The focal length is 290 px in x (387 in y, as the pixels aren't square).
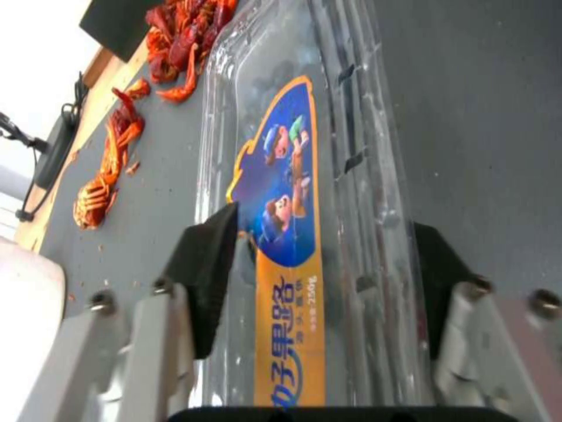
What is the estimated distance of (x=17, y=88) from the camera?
669 millimetres

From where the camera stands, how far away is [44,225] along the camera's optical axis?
53.6cm

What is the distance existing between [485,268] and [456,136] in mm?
43

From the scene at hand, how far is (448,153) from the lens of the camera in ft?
0.390

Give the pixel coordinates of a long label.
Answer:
(287, 246)

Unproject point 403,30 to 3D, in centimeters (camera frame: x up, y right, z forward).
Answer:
(7.5, 6.5, 15.0)

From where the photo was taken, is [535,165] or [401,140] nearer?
[535,165]

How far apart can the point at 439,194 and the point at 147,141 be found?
31.4 centimetres

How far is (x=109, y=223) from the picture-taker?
1.085ft

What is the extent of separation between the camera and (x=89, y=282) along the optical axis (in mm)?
317

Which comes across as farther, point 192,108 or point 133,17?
point 133,17

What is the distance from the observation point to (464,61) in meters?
0.126

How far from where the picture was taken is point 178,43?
0.286 meters

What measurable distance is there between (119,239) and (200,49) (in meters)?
0.172

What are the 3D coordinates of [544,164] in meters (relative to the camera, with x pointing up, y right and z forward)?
(0.014, 0.092, 0.098)

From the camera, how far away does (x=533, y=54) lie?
10.9 cm

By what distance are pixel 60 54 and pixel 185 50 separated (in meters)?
0.540

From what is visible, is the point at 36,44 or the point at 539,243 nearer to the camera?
the point at 539,243
